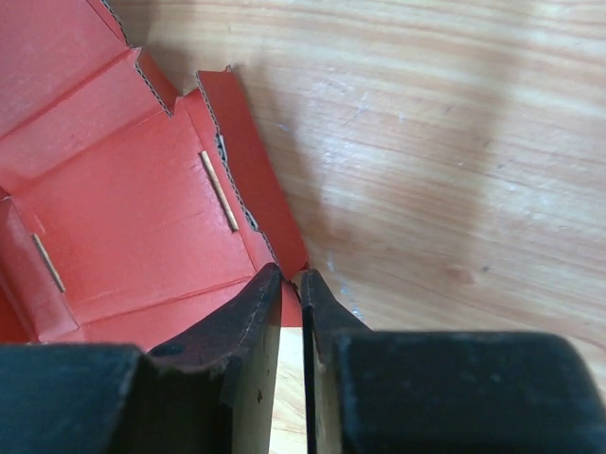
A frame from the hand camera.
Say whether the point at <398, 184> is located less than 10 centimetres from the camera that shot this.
No.

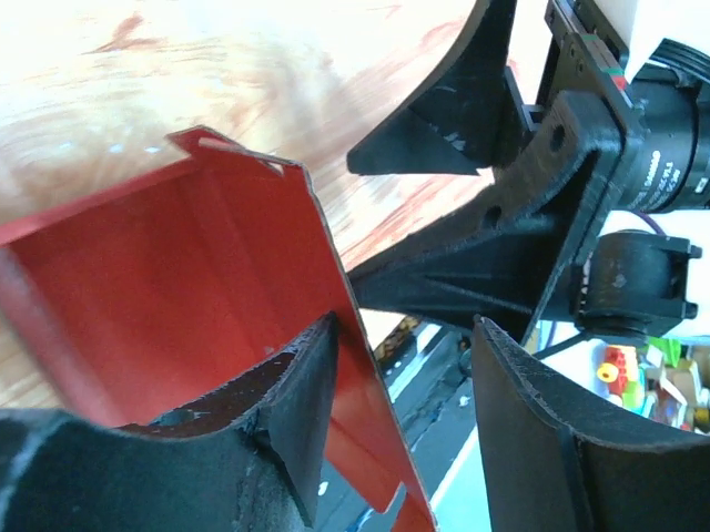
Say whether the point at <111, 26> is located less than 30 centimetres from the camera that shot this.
Yes.

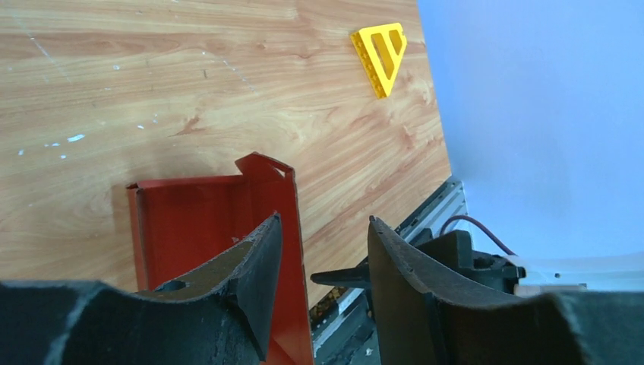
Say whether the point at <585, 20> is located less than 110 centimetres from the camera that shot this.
Yes.

